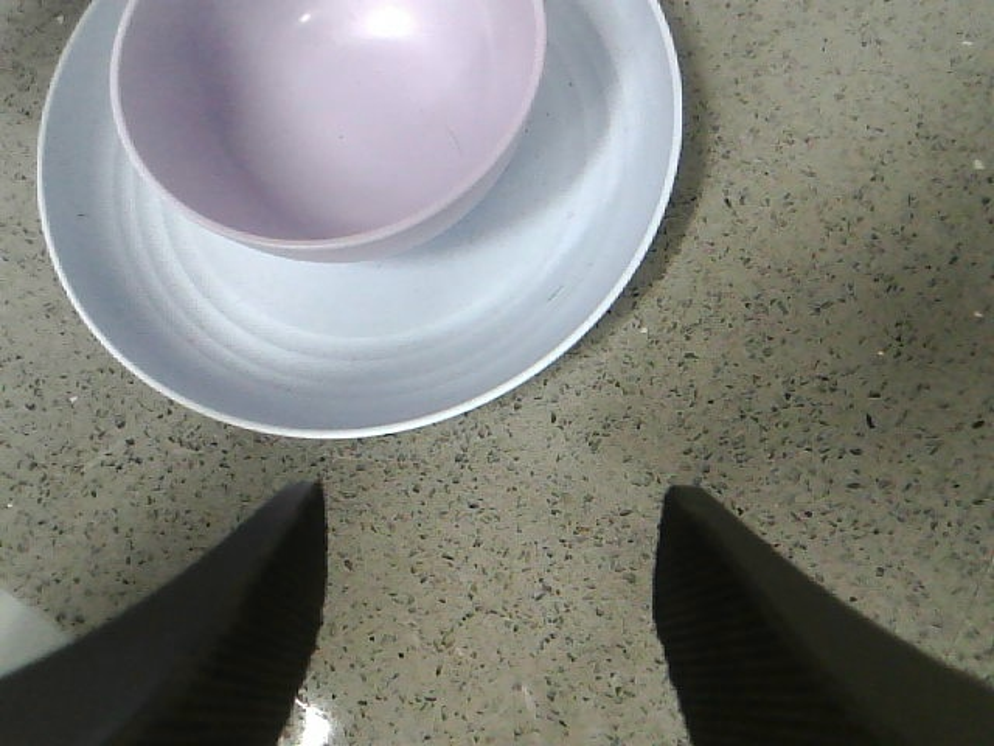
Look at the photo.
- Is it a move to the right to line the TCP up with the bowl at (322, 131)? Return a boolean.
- false
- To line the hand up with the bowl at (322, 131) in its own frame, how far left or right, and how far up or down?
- left 2.4 in, up 1.7 in
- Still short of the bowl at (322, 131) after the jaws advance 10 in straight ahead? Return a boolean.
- false
